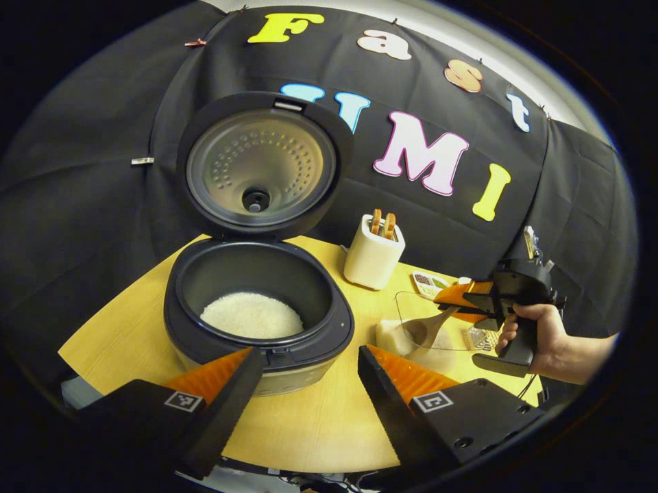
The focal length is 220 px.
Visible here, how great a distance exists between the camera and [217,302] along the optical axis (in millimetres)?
316

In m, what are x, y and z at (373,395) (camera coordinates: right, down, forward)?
(0.028, 0.095, 0.095)

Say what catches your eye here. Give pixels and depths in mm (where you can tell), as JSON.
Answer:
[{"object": "desk", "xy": [310, 424]}, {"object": "spoon", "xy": [424, 327]}, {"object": "rice cooker", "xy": [259, 322], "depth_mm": 311}]

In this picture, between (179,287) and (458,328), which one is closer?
(179,287)

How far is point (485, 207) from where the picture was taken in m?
0.804

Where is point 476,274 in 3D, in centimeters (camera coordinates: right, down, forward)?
(77.2, 16.0, 94.9)

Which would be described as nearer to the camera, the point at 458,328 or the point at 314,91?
the point at 458,328

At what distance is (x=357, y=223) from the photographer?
0.829 meters

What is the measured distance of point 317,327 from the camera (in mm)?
220

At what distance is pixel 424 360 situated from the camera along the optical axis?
0.307 meters

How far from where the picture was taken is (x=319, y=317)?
290 mm

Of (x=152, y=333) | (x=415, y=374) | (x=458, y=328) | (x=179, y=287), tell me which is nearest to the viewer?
(x=415, y=374)

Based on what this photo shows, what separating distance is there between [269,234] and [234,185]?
11.0 centimetres

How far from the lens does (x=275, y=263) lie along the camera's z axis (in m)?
0.353

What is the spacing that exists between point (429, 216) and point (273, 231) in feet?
2.303

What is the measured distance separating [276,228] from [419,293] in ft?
1.699

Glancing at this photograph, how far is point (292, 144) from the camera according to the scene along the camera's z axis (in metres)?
0.255

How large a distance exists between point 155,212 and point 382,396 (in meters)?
0.987
